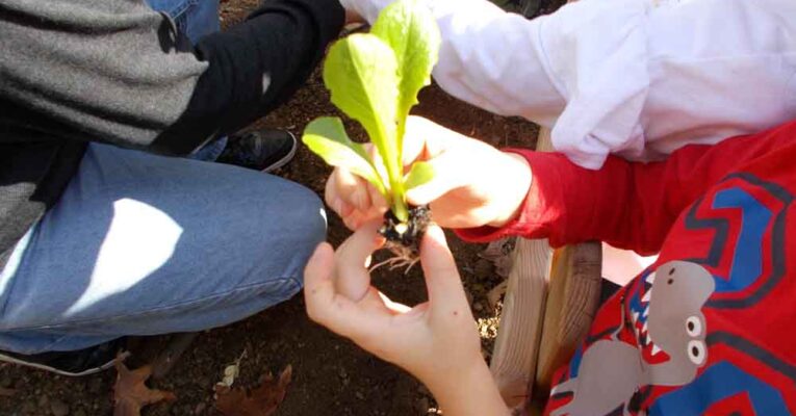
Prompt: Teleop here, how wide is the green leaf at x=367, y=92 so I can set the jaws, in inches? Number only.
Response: 1.6

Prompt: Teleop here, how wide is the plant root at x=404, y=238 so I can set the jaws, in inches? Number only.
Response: 1.2

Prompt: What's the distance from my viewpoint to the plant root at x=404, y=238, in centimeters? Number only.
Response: 66.0

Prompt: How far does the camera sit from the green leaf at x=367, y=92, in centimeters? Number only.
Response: 56.2

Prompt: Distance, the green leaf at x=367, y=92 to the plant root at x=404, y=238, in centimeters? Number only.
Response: 13.5

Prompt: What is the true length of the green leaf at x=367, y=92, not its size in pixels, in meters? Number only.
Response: 0.091

